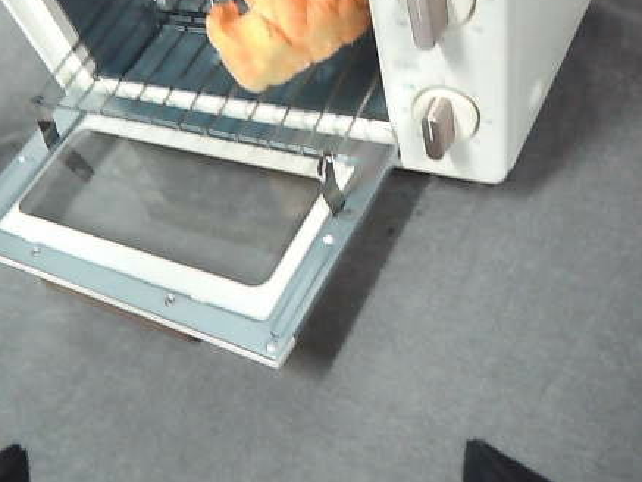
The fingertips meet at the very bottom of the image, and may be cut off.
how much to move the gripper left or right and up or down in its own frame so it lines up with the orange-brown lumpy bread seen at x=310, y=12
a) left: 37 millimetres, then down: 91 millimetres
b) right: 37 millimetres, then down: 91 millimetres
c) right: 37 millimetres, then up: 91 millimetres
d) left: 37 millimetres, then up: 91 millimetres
c
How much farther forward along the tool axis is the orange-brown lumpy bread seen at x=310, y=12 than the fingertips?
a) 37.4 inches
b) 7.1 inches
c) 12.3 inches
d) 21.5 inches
c
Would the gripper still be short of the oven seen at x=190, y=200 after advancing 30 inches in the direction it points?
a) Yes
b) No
b
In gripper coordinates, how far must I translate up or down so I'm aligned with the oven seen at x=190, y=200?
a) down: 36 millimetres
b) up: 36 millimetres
a
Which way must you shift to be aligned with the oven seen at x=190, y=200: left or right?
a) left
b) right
a
